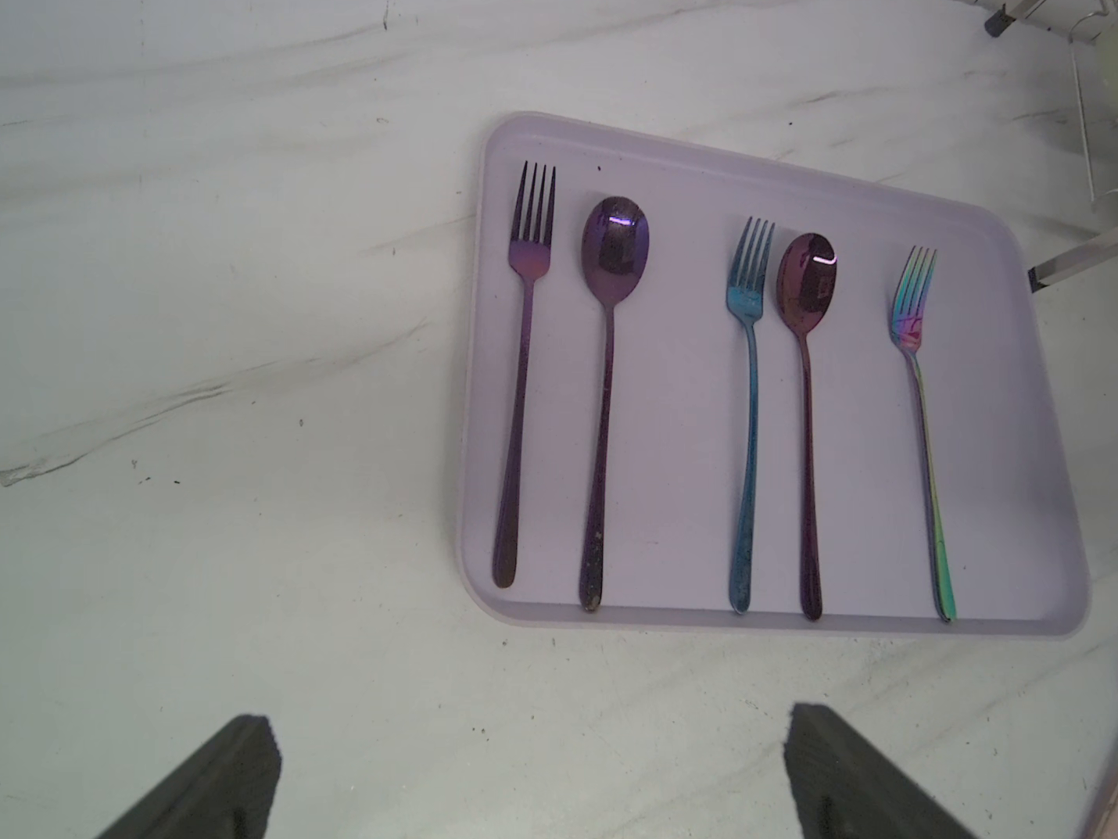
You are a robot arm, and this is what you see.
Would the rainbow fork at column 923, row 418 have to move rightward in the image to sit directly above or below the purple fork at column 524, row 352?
no

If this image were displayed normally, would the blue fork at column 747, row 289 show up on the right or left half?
right

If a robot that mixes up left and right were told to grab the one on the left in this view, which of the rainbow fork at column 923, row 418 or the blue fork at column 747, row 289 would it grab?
the rainbow fork

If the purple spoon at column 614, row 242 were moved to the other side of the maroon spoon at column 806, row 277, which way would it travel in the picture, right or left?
right

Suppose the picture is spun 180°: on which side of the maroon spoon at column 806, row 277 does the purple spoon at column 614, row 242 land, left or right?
right

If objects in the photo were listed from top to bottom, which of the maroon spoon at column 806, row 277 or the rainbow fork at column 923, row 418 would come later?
the rainbow fork

